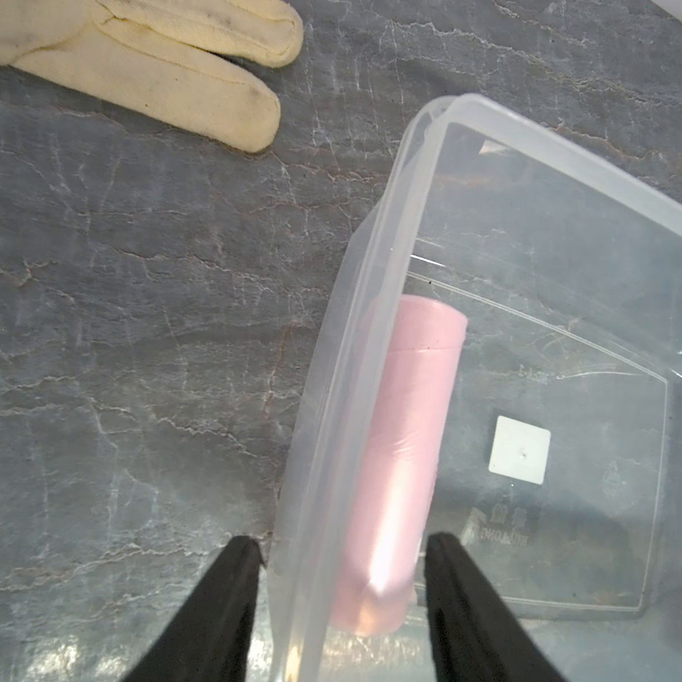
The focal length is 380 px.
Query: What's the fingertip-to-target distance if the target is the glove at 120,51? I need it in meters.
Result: Around 0.199 m.
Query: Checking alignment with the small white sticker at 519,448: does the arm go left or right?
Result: Right.
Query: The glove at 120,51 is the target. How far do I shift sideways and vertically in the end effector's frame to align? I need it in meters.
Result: Left 0.090 m; up 0.116 m.
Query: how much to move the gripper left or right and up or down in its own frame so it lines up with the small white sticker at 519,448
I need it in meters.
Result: Right 0.110 m; down 0.069 m.
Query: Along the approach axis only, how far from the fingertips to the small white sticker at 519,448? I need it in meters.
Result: Around 0.112 m.
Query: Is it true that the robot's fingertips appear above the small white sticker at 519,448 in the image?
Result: No.
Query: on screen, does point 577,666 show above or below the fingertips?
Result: Below.
